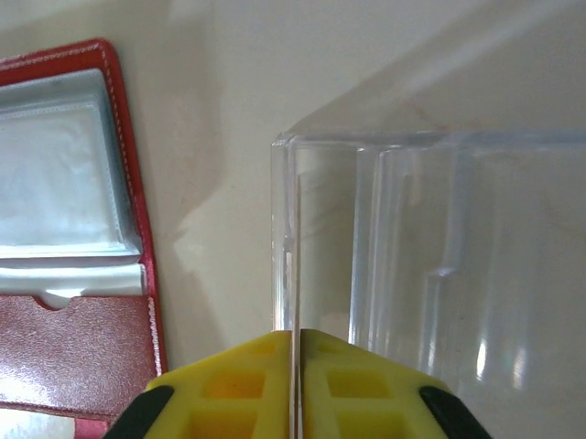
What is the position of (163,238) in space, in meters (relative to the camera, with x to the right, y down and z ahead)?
(-0.052, 0.008, 0.145)

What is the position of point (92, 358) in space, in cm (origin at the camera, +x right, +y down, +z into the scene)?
(-9.1, 6.3, 16.3)

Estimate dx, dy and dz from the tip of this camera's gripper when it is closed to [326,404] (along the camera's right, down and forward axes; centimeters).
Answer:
(0.4, -0.3, -3.6)

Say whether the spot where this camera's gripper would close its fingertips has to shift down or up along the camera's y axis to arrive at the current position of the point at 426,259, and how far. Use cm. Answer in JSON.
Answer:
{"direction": "up", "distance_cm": 2.1}

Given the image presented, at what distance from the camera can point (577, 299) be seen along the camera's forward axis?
110 millimetres

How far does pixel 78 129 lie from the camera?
0.428 feet

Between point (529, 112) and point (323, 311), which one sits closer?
point (529, 112)

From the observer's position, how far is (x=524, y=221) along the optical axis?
0.110 m

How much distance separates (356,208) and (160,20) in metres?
0.096

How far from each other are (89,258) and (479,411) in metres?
0.160

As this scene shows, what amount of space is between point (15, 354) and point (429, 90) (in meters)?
0.215

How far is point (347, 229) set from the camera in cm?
12.3

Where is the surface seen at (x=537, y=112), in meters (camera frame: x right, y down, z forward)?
(0.072, -0.031, 0.103)

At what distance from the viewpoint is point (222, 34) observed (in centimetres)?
12.3

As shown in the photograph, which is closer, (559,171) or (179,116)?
(559,171)

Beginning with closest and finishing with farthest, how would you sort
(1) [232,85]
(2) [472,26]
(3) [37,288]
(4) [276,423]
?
(4) [276,423] → (2) [472,26] → (1) [232,85] → (3) [37,288]

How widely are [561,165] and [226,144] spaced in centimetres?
10.6

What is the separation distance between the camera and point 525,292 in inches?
4.47

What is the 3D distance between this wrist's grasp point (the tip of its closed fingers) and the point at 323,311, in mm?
38

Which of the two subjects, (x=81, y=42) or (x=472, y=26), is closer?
(x=472, y=26)

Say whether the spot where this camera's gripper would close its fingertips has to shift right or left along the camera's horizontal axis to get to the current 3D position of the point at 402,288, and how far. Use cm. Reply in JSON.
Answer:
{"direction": "right", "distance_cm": 3.6}

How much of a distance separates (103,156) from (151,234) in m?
0.035

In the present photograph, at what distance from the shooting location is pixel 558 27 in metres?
0.098

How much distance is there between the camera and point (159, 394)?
0.200ft

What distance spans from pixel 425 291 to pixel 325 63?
0.269 feet

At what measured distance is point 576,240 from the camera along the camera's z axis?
0.352ft

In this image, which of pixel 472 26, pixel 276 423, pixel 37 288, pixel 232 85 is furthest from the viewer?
pixel 37 288
